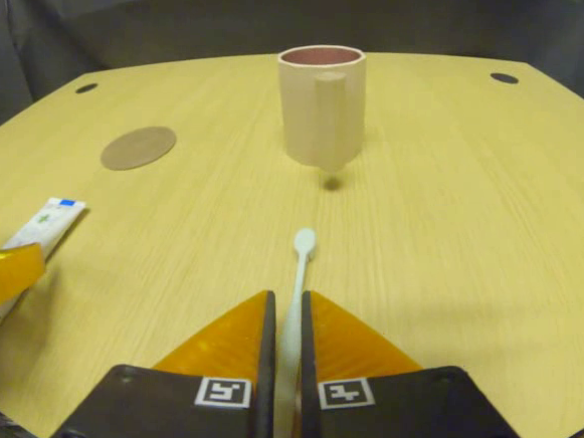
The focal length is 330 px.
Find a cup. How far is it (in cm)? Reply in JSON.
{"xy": [329, 126], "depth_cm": 23.1}
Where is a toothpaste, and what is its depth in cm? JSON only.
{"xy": [42, 231], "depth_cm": 22.3}
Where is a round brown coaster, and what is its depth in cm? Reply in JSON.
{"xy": [141, 146], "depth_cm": 36.4}
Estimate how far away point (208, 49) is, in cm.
65.4
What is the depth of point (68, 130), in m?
0.439
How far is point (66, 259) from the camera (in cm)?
21.7
